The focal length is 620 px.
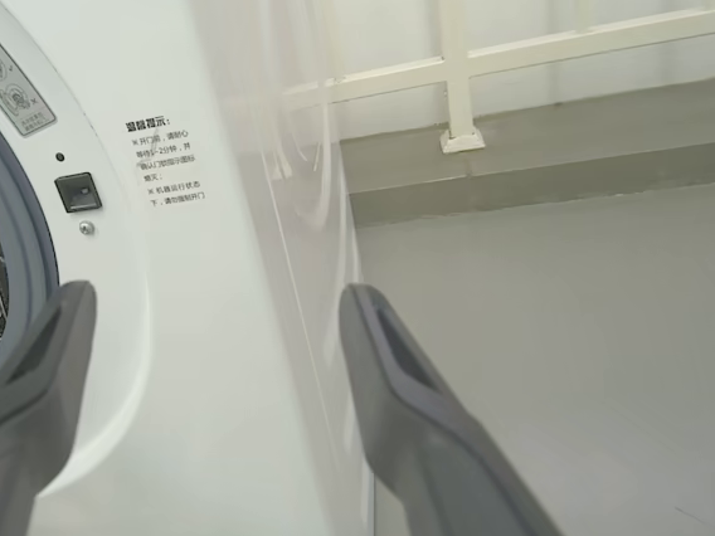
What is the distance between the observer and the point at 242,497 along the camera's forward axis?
1.326 feet

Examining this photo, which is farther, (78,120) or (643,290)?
(643,290)

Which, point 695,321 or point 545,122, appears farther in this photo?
point 545,122

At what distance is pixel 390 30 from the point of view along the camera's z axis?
1.061 meters

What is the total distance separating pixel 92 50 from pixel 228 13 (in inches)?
2.71

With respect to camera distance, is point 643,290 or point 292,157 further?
point 643,290

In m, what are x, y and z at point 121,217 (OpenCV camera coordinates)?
(-0.126, -0.026, 0.314)

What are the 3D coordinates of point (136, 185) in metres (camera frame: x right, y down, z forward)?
(-0.108, -0.039, 0.287)

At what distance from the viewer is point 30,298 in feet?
1.137

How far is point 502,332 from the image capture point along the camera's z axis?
0.862 meters

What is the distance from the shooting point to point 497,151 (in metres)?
1.137

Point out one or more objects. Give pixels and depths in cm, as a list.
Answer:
- white railing [592, 32]: 106.9 cm
- low kerb [653, 141]: 109.1 cm

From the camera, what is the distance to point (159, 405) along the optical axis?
36.6cm

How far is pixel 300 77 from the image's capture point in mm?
480

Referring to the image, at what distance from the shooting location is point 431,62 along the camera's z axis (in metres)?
1.061

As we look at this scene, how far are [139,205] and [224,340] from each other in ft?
0.295

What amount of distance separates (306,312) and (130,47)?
0.678 feet

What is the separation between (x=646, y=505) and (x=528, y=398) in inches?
6.19
